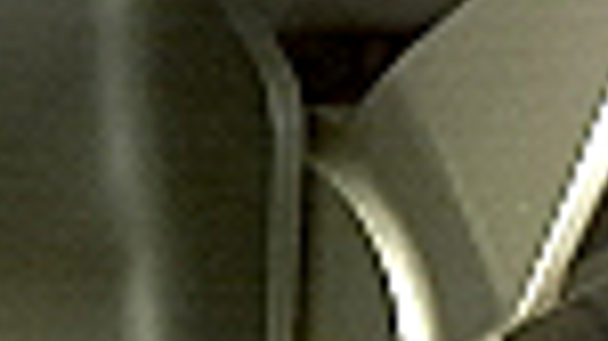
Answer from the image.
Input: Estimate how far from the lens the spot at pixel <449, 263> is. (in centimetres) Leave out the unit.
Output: 19.4
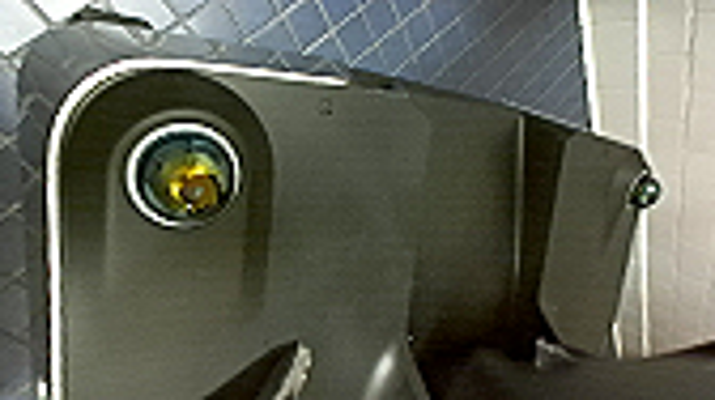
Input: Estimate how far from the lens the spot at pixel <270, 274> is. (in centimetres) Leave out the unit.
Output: 22.9
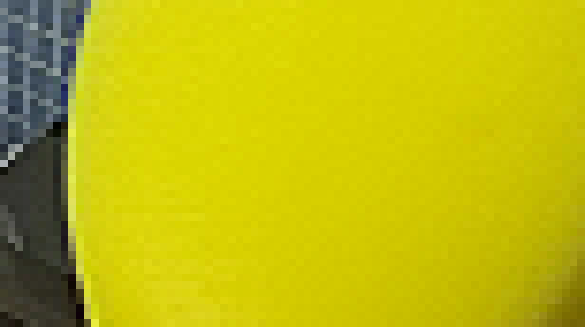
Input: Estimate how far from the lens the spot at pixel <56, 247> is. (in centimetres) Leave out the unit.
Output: 56.0
